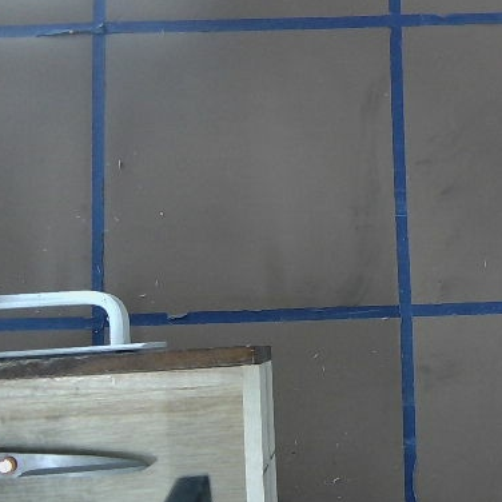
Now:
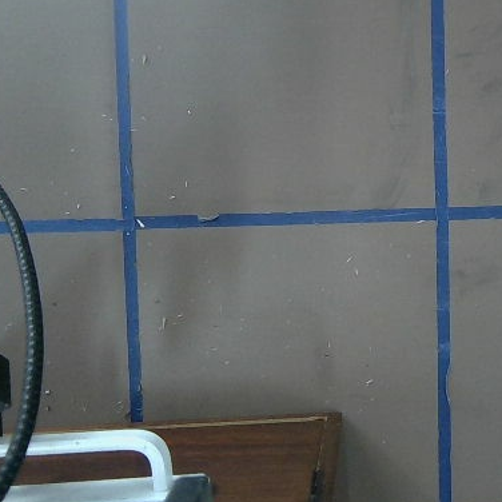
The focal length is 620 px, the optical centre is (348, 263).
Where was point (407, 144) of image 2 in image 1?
[371, 245]
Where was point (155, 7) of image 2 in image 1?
[132, 116]
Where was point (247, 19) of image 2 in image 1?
[219, 128]
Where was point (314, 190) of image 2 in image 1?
[282, 288]
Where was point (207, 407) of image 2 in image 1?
out of view
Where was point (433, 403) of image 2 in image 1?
[400, 501]
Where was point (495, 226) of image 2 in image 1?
[457, 322]
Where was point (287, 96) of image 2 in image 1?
[257, 199]
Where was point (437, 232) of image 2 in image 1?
[401, 329]
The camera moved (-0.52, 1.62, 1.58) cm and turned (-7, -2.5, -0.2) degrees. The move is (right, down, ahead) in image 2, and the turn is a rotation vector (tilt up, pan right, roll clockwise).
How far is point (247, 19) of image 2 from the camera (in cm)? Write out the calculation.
Match in image 1: (219, 128)
Lens distortion: small
Corrected for the turn = (219, 128) rotated by (7, 2.5, 0.2) degrees = (244, 47)
Shift in y = 47 - 19 = 28 px
Pixels from centre = 47 - 263 = -216 px
Depth = (focal length · move down - pixels from centre · move ahead) / shift = (620 · 1.62 - (-216) · 1.58) / 28 = (1004.4 - (-341.28)) / 28 = 1345.68 / 28 = 48.1 cm
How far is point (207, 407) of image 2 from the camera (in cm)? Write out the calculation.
Match in image 1: out of view, so can't triangulate
Depth by eye ≈ 49.4 cm
